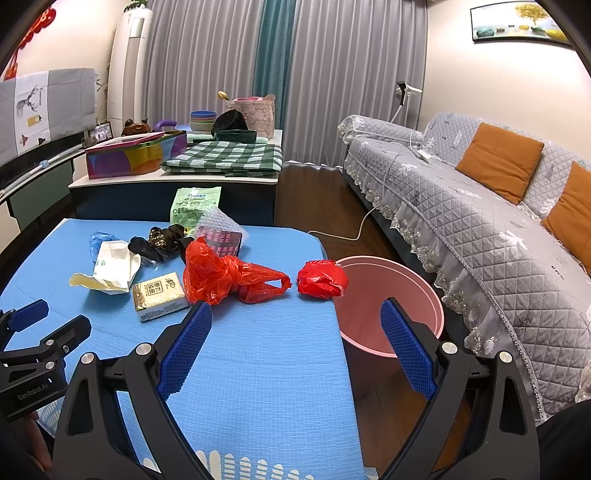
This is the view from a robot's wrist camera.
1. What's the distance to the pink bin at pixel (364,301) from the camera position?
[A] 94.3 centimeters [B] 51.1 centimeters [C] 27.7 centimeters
[B]
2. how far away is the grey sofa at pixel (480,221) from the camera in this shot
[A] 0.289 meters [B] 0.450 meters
[B]
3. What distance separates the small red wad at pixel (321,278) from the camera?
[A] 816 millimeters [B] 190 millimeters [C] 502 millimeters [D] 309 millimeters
[D]
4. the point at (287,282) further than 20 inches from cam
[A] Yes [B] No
[B]
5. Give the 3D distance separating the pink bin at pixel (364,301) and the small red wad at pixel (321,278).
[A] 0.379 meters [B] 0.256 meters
[B]
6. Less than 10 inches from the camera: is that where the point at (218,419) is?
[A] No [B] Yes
[B]
